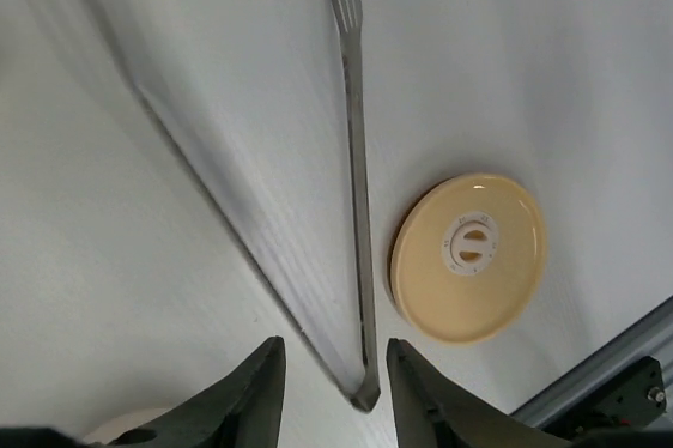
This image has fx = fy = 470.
how far to the tan lid from the fingertips
Report lengths in millimeters. -> 175 mm
